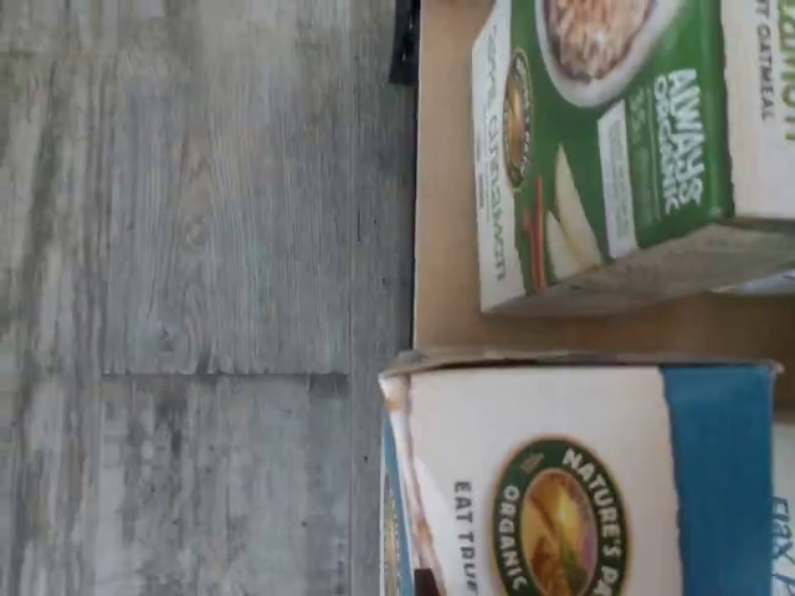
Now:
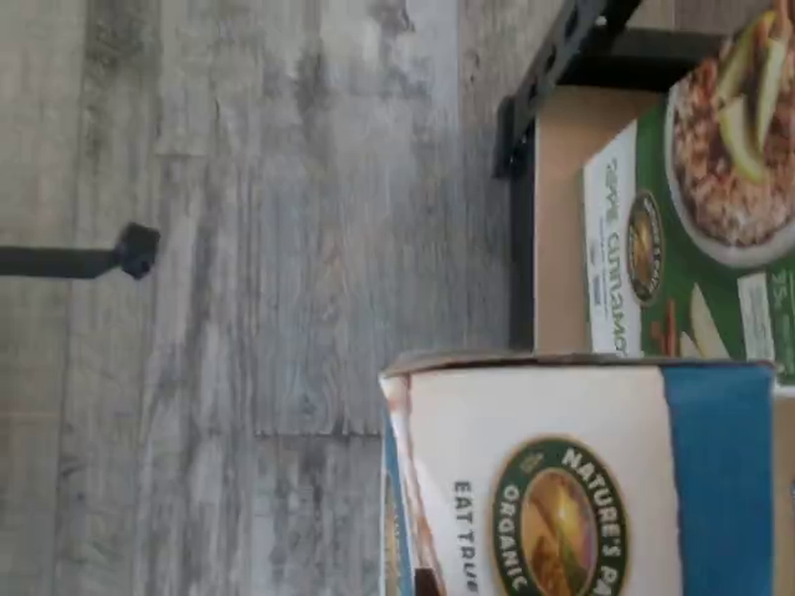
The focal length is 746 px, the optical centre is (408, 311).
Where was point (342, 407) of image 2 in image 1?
[208, 343]
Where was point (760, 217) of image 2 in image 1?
[620, 26]
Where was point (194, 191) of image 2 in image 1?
[37, 92]
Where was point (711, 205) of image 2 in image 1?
[574, 35]
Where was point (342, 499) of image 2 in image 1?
[205, 447]
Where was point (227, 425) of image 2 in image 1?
[71, 362]
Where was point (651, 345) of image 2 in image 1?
[522, 239]
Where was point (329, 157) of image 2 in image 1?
[197, 54]
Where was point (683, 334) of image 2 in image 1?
[549, 214]
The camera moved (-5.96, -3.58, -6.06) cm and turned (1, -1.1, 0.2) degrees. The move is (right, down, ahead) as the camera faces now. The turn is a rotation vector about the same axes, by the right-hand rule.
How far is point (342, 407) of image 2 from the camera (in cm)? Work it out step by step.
In image 1: (208, 343)
Lens distortion: small
With the camera's turn undone = (208, 343) rotated by (-1, 1.1, -0.2) degrees = (223, 357)
Parallax in x = 223 - 342 = -119 px
Pixels from centre = 223 - 408 = -185 px
Depth = (focal length × move right - pixels from centre × move ahead) / parallax = (746 × (-5.96) - (-185) × (-6.06)) / (-119) = (-4446.16 - 1121.1) / (-119) = -5567.26 / (-119) = 46.8 cm
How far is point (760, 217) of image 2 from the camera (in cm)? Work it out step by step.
In image 1: (620, 26)
Lens distortion: small
With the camera's turn undone = (620, 26) rotated by (-1, 1.1, -0.2) degrees = (633, 39)
Parallax in y = 39 - 217 = -178 px
Pixels from centre = 39 - 311 = -272 px
Depth = (focal length × move down - pixels from centre × move ahead) / parallax = (746 × (-3.58) - (-272) × (-6.06)) / (-178) = (-2670.68 - 1648.32) / (-178) = -4319 / (-178) = 24.3 cm
